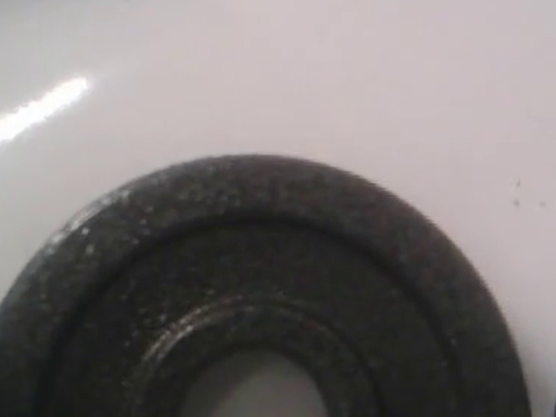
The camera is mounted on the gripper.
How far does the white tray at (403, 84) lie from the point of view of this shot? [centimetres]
Estimated at 16.1 cm.
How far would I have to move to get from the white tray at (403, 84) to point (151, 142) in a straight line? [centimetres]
Close to 5.6 cm.
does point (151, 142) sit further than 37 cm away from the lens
No.
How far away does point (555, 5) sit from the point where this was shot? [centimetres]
Depth: 16.9 cm.
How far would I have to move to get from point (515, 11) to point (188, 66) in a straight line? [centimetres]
About 7.4 cm, straight-line.
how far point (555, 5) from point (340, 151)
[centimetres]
Roughly 6.1 cm in a straight line.
